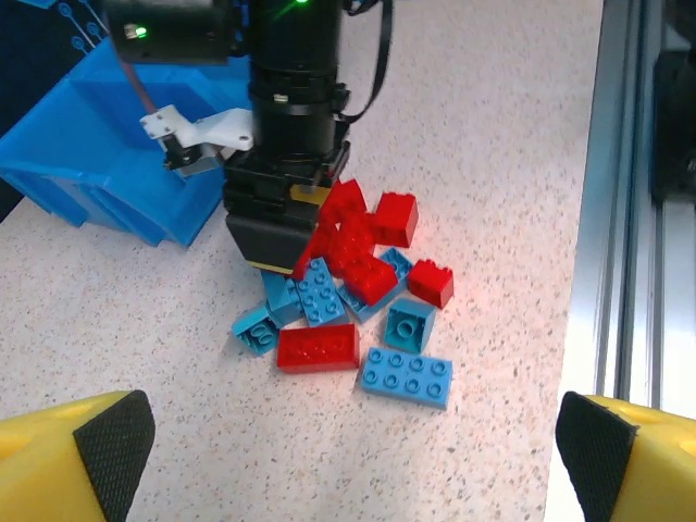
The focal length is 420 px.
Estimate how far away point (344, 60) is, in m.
0.588
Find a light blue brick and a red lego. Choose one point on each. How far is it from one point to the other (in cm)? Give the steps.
Light blue brick: pixel (255, 328), depth ~ 35.8 cm
Red lego: pixel (324, 348), depth ~ 33.5 cm
Difference in the image plane ~ 6.1 cm
Depth difference = 35.8 - 33.5 = 2.3 cm
Distance = sqrt(difference in the image plane**2 + depth difference**2) = sqrt(6.1**2 + 2.3**2) = 6.5 cm
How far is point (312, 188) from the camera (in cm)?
29.0
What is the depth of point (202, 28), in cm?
22.0
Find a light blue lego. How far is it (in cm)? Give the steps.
Pixel: (417, 380)
Edges: (364, 367), (449, 386)
Apparent size = sqrt((449 - 364)**2 + (386 - 367)**2) = 87 px
Actual size ~ 6.4 cm
Depth = focal length * actual size / apparent size = 420 * 6.4 / 87 = 30.9 cm
